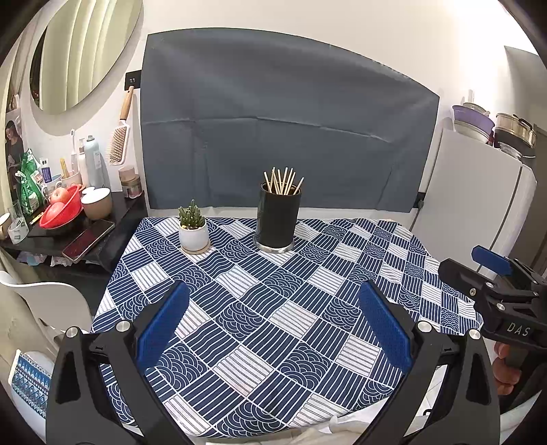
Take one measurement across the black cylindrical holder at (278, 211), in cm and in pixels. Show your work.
Actual size ≈ 10.1 cm
Edge pixels: (257, 215), (296, 220)
Apparent size = √((296 - 257)² + (220 - 215)²) = 39 px
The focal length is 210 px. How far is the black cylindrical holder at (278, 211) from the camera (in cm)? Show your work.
Depth = focal length × actual size / apparent size = 210 × 10.1 / 39 = 54.4 cm
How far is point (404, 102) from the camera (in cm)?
61.9
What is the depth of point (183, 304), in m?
0.10
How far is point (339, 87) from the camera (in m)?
0.57
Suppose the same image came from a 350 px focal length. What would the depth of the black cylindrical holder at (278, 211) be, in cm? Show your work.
Depth = focal length × actual size / apparent size = 350 × 10.1 / 39 = 90.6 cm
